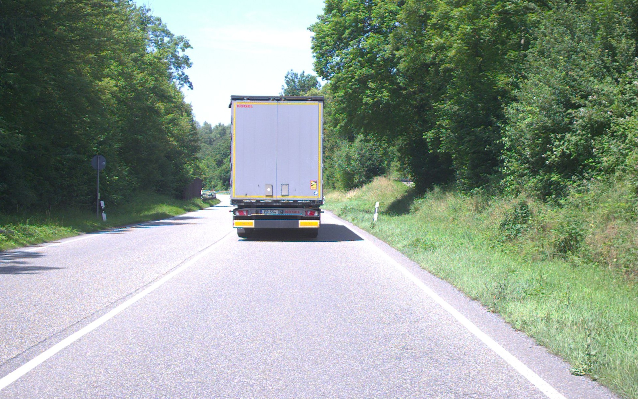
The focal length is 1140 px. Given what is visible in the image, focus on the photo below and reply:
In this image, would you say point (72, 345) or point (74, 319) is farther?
point (74, 319)

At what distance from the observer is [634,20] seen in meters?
29.4

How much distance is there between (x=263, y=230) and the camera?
30.7 meters

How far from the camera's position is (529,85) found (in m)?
36.2

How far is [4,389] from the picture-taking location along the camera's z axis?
846cm

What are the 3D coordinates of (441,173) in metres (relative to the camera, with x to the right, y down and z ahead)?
(6.39, -1.14, 58.50)

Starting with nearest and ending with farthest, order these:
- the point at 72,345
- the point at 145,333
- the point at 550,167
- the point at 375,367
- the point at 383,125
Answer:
the point at 375,367
the point at 72,345
the point at 145,333
the point at 550,167
the point at 383,125

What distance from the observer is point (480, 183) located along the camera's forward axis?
1684 inches

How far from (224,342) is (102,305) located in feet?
13.0

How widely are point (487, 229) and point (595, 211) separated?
912cm

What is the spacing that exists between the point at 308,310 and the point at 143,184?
5956cm

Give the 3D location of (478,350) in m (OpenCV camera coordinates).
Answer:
(1.54, 1.47, 10.85)

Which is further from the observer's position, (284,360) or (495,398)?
(284,360)

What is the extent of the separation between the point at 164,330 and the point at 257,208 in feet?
63.0

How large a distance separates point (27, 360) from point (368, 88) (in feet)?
154

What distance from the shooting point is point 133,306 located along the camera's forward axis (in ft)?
47.3

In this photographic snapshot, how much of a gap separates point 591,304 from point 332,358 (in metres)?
4.86

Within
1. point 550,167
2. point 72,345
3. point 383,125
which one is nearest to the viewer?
point 72,345

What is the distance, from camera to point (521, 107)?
36.5 meters

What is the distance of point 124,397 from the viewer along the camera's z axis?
824 centimetres

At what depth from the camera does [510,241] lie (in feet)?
97.1

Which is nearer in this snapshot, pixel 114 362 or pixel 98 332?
pixel 114 362

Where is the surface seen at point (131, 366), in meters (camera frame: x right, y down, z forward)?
(-1.59, 1.45, 9.74)
